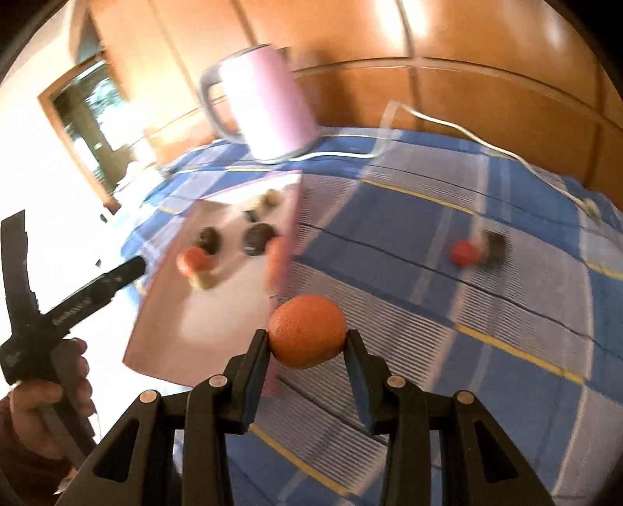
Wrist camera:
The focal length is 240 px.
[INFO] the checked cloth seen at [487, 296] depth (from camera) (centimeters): 17.0
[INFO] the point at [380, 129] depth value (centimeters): 40.8
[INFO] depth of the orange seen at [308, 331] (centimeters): 10.4
